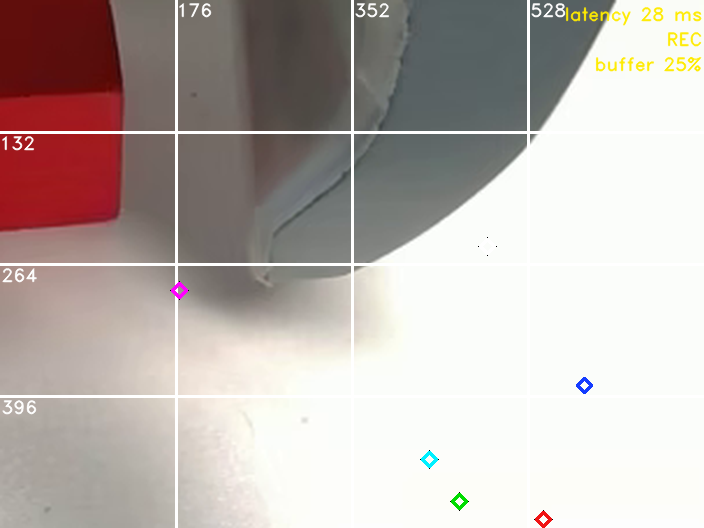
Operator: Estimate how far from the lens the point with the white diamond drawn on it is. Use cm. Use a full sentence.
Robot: From the viewpoint of this photo, the point with the white diamond drawn on it is 18.0 cm away.
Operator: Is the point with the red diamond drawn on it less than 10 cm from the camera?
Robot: No.
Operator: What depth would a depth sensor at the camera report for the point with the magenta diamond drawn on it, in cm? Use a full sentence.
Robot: From the lens, the point with the magenta diamond drawn on it is about 16.0 cm away.
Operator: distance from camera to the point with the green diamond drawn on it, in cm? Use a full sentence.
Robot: From the viewpoint of this photo, the point with the green diamond drawn on it is 15.5 cm away.
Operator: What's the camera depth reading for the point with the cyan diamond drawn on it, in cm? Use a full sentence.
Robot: Along the camera's viewing axis, the point with the cyan diamond drawn on it is 15.7 cm out.
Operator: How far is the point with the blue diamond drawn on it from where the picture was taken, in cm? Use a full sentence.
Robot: From the viewpoint of this photo, the point with the blue diamond drawn on it is 17.1 cm away.
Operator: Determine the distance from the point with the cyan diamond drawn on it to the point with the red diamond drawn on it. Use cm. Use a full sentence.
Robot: Between the point with the cyan diamond drawn on it and the point with the red diamond drawn on it, the distance is 2.1 cm.
